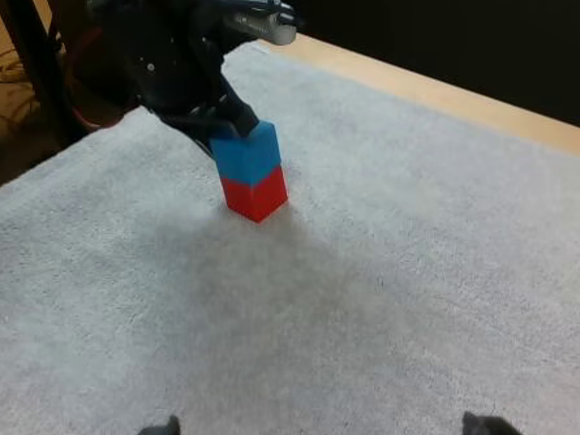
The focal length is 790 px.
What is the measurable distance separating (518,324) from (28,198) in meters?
0.463

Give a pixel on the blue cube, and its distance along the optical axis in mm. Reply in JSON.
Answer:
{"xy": [246, 154], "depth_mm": 632}

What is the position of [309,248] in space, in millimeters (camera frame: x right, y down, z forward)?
(16, 25, 640)

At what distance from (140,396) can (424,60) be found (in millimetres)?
695

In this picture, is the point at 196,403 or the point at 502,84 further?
the point at 502,84

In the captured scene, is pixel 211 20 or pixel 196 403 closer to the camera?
pixel 196 403

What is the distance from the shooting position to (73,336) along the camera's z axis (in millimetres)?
598

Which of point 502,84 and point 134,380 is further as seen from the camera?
point 502,84

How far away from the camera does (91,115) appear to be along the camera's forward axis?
2.397m

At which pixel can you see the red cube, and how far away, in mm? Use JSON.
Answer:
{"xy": [254, 193], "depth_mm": 658}

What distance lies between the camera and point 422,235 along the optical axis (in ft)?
2.079

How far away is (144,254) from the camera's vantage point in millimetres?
664

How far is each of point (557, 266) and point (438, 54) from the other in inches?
20.98

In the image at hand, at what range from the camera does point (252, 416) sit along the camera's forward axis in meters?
0.517

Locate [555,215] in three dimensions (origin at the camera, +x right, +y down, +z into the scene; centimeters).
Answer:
(20.8, -0.1, 62.9)

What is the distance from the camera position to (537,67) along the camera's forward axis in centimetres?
97.2

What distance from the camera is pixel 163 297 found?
61.8cm

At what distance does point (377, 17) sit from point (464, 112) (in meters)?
0.382

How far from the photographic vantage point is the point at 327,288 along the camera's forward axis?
0.601 metres
